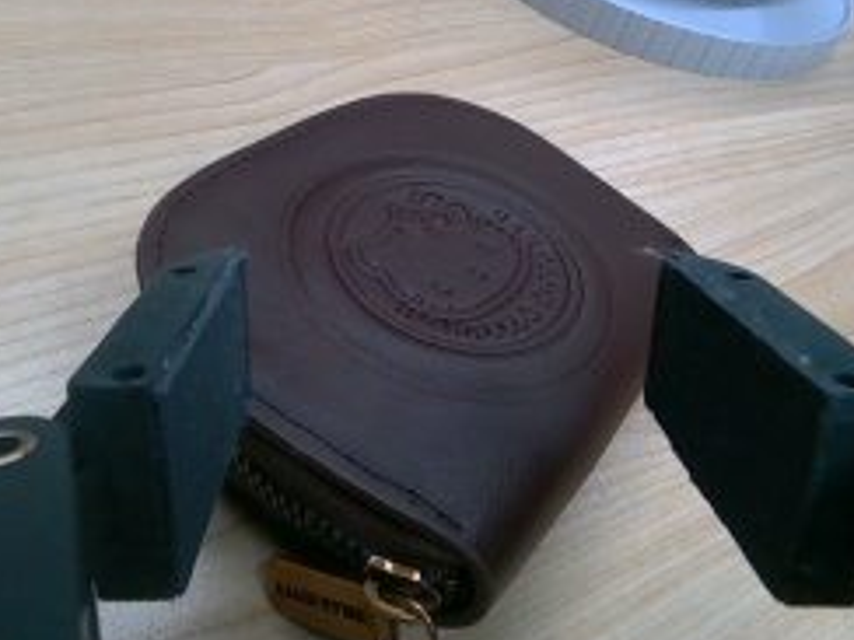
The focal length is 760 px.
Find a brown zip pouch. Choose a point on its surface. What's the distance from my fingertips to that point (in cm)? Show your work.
Where the fingertips would meet: at (447, 306), depth: about 11.2 cm
Brown zip pouch: at (453, 271), depth: about 14.0 cm
Forward = object depth - fingertip depth = 14.0 - 11.2 = 2.8 cm
Right of the fingertips: about 0.4 cm
Down from the fingertips: about -0.5 cm
Distance = sqrt(forward^2 + right^2 + down^2) = sqrt(2.8^2 + 0.4^2 + (-0.5)^2) = 2.9 cm
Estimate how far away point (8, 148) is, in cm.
17.8
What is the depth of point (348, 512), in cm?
10.6
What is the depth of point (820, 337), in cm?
7.8
